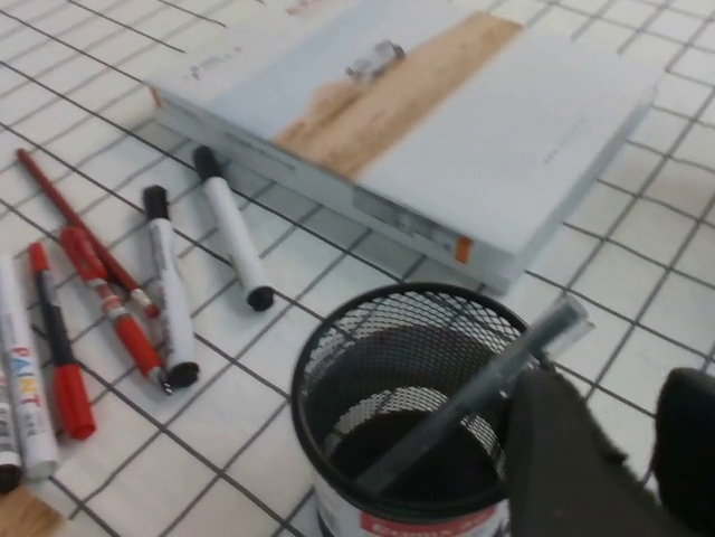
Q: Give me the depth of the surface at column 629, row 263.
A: 38.8 centimetres.
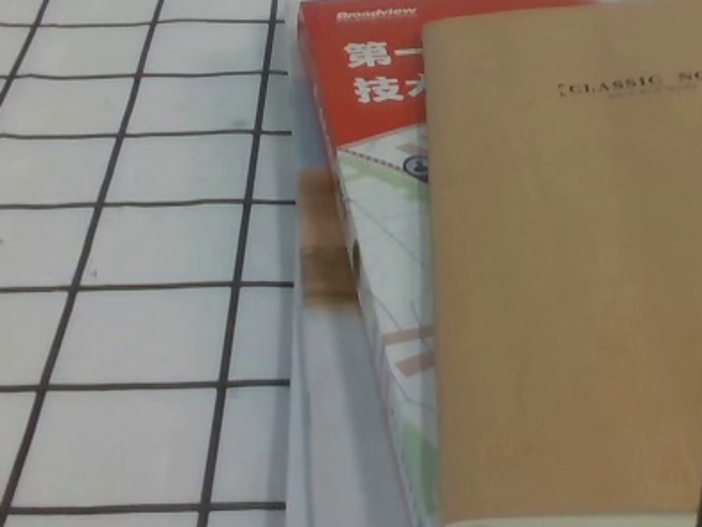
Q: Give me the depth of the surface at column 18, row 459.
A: 28.1 centimetres.
